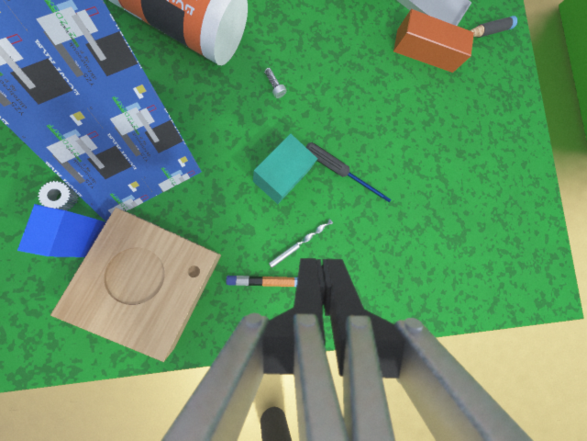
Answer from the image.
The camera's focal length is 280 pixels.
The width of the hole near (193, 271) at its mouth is 1 centimeter.
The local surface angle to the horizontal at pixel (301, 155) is 0°.
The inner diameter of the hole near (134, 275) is 5 centimeters.
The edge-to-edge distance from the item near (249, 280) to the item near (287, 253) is 1 centimeter.
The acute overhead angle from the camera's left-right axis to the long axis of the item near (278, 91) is 60°.
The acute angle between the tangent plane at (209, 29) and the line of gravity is 40°.
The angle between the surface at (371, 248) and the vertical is 90°.
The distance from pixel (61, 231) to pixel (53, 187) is 8 centimeters.
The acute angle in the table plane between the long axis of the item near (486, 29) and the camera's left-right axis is 22°.
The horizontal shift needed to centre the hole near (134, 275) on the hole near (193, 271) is 5 centimeters.
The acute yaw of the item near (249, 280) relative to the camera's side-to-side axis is 2°.
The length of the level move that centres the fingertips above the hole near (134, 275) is 13 centimeters.
